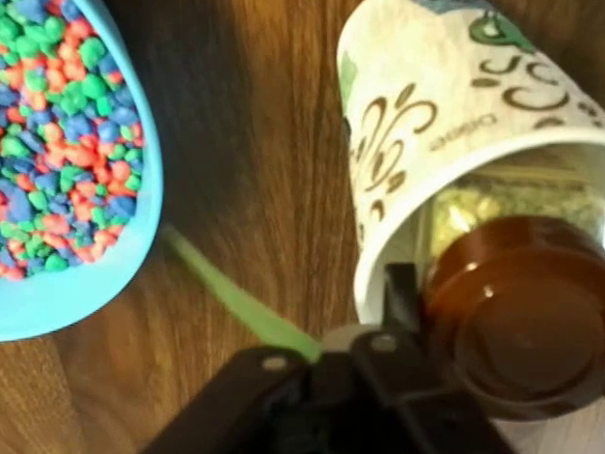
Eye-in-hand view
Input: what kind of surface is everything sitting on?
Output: it's a brown surface with a wood grain look.
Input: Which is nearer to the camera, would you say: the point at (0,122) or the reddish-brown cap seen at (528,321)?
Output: The closer one is the reddish-brown cap seen at (528,321).
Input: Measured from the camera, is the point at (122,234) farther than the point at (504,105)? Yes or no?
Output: yes
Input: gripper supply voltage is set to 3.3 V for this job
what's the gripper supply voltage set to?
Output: it's set to 3.3 V.
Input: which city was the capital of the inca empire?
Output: cusco was the capital of the inca empire.
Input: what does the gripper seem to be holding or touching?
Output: a thin green strip, it looks like
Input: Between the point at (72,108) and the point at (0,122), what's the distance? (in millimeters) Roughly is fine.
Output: I'd say 34 millimetres.
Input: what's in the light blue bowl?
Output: small red, green and blue pebble-like bits
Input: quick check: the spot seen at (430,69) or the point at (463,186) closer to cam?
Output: I'd say the point at (463,186).
